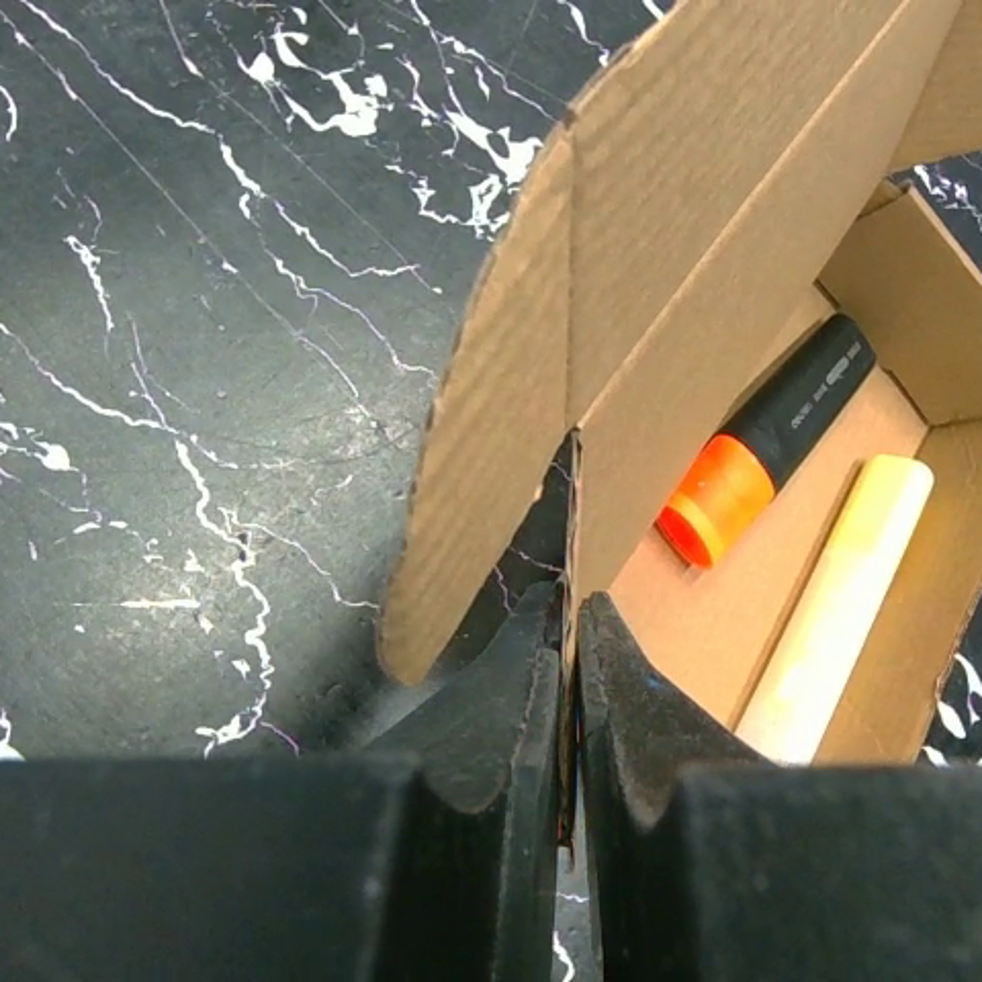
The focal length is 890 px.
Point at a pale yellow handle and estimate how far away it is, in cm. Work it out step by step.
Location: (794, 700)
Edges: (804, 591), (873, 623)
Size in pixels = sqrt((873 - 804)^2 + (623 - 591)^2) = 76 px
True size ≈ 2.3 cm
Distance = focal length * true size / size in pixels = 890 * 2.3 / 76 = 26.9 cm
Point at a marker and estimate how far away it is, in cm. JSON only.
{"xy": [753, 455], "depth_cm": 26.6}
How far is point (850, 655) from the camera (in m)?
0.266
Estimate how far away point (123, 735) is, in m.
0.211
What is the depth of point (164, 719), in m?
0.215
